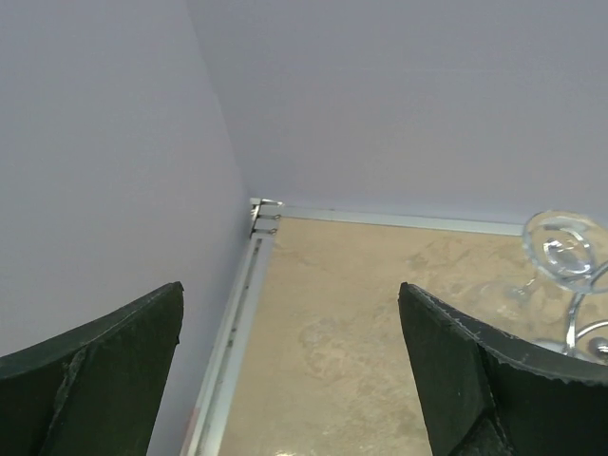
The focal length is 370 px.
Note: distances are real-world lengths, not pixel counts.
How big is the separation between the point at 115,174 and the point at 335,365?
1.100 ft

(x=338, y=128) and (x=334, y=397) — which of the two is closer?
(x=334, y=397)

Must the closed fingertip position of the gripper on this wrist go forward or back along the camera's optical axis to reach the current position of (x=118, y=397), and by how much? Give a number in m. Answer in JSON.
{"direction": "back", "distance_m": 0.053}

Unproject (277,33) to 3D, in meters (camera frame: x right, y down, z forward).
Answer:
(-0.035, -0.216, 0.403)

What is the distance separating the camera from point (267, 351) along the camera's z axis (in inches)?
19.28

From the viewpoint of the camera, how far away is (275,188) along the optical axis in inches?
24.47

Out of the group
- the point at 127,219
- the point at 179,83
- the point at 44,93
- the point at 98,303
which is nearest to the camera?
the point at 44,93

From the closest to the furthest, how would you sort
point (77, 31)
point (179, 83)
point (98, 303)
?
point (77, 31) → point (98, 303) → point (179, 83)

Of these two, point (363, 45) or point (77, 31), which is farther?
point (363, 45)

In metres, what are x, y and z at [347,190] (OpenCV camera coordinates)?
(0.059, -0.065, 0.594)

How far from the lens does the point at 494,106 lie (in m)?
0.43

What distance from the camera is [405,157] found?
0.52 metres

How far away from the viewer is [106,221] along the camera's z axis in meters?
0.30

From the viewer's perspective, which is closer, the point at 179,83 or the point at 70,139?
the point at 70,139

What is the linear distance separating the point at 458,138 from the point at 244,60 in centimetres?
28.4

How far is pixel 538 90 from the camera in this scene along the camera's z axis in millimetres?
406

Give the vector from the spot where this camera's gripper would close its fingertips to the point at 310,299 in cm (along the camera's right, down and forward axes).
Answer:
(0.8, 7.3, 37.8)

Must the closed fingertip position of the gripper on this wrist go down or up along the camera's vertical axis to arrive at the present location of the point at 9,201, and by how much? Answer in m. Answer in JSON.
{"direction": "up", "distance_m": 0.042}

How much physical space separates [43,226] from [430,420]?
26.0cm

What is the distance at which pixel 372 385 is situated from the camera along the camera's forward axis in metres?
0.45

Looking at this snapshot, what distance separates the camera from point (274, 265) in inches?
22.22

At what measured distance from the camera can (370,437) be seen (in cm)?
42.1

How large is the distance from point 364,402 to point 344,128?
1.139 ft

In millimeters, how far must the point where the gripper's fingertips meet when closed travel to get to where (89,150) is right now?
222

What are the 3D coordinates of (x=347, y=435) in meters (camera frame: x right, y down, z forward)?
(0.043, 0.236, 0.424)

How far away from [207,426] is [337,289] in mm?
242

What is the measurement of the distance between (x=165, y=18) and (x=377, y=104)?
9.83 inches
